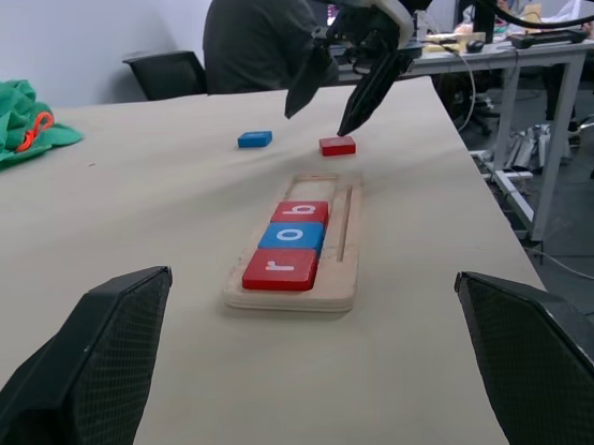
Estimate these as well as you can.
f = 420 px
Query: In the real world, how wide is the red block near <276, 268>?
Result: 1.3 inches
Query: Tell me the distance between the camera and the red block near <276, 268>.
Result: 7.8 inches
